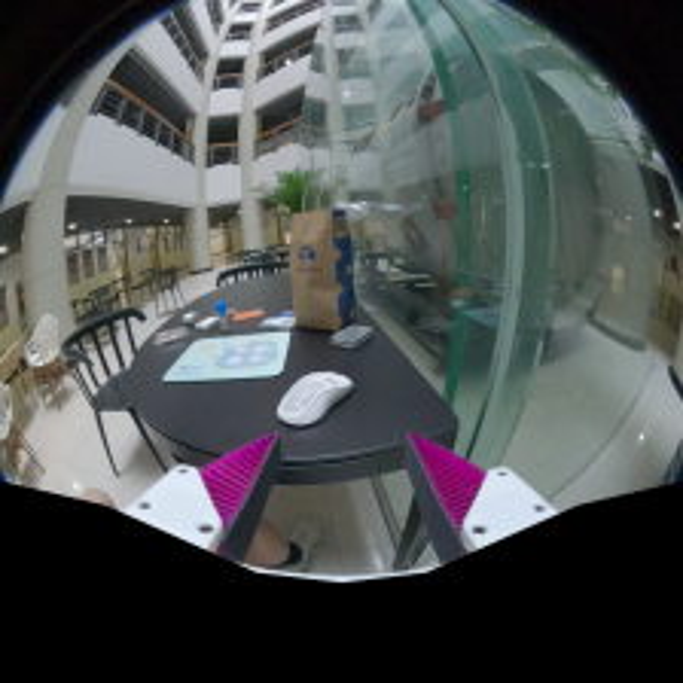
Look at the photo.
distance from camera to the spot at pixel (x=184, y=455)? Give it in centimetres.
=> 31.1 cm
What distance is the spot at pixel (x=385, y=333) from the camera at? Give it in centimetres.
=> 61.8 cm
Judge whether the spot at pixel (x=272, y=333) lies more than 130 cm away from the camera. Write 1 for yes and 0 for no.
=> 0
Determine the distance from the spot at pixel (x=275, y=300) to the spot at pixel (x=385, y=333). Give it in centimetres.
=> 52.2 cm
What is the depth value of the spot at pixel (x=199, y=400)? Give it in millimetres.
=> 394 mm
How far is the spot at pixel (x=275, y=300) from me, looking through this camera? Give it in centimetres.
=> 98.0 cm
